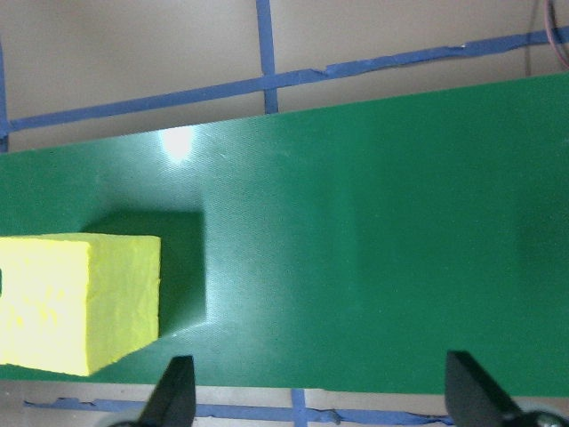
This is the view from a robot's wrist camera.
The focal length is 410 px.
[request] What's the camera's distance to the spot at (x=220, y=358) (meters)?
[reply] I'd say 0.234 m.
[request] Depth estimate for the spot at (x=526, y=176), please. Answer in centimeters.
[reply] Its depth is about 19.4 cm.
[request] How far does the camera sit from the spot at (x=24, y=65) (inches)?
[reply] It's roughly 13.6 in from the lens.
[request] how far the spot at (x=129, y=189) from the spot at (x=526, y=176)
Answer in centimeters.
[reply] About 21.4 cm, straight-line.
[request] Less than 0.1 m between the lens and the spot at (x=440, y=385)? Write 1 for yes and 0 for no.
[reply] 0
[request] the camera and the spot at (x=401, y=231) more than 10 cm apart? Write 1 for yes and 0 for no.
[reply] 1
